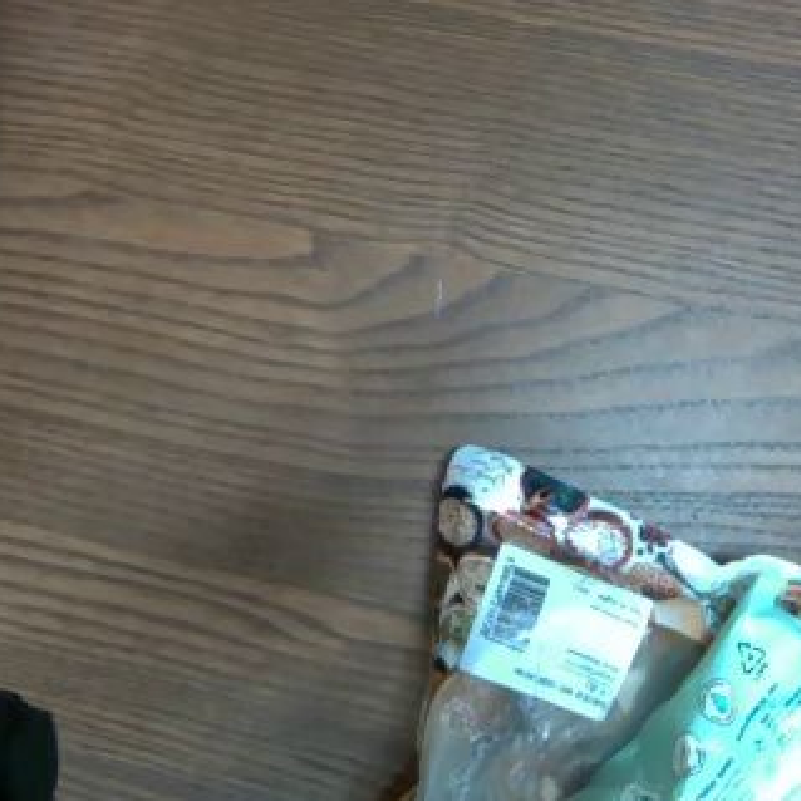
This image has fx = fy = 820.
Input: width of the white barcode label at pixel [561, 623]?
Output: ~1.9 inches
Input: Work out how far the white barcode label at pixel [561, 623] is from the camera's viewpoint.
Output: ~9.4 inches
